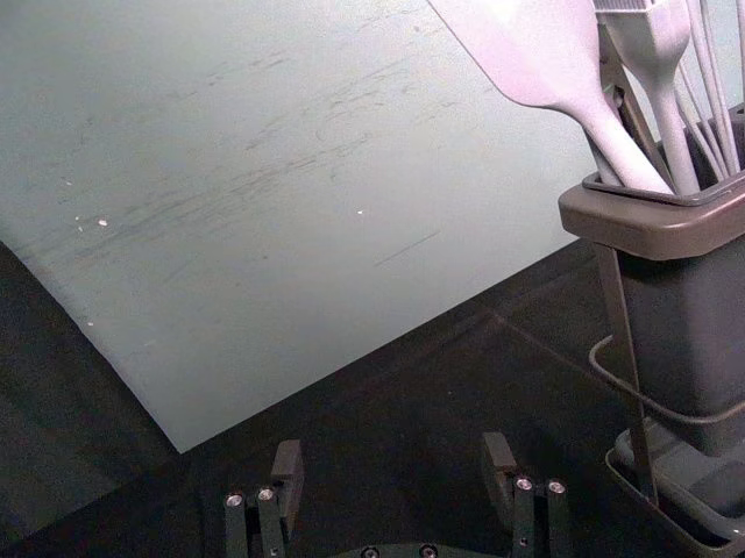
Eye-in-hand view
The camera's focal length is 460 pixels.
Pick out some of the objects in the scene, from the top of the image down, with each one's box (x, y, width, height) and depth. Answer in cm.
white basting brush: [594, 0, 106, 195]; 14.2 cm
pink spatula: [430, 0, 243, 194]; 14.8 cm

